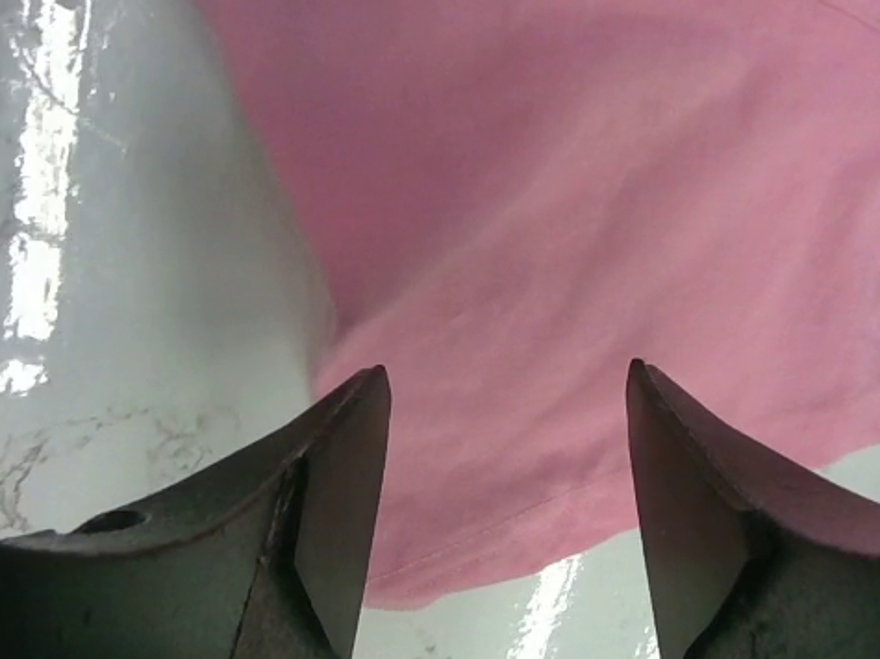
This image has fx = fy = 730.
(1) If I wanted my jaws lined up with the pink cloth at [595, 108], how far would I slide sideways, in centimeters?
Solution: 2.1 centimeters right
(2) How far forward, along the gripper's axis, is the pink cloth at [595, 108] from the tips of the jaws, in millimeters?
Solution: 63 millimeters
